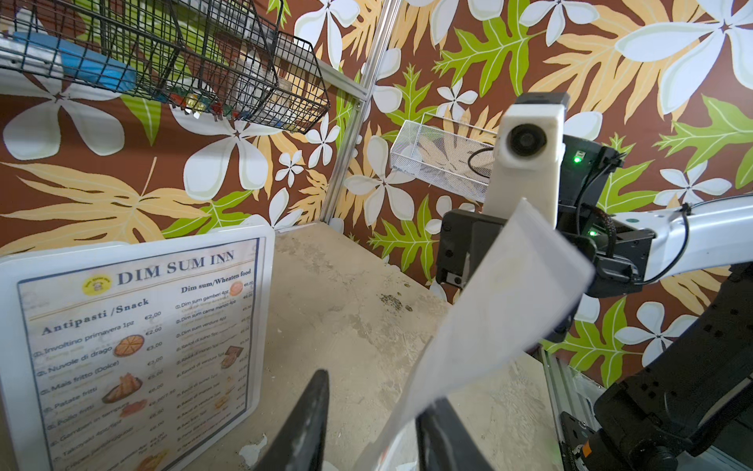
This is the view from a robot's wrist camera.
Q: to reach the menu at (139, 331) do the jaws go right?
A: nope
Q: What's the depth of the menu at (139, 331) in this frame, in mm? Number only.
A: 186
